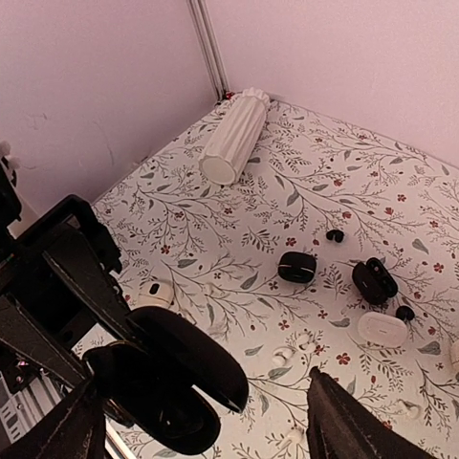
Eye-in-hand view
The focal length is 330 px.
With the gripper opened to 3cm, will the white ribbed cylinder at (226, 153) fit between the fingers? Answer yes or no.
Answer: no
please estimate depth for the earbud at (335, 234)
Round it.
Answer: Roughly 46cm.
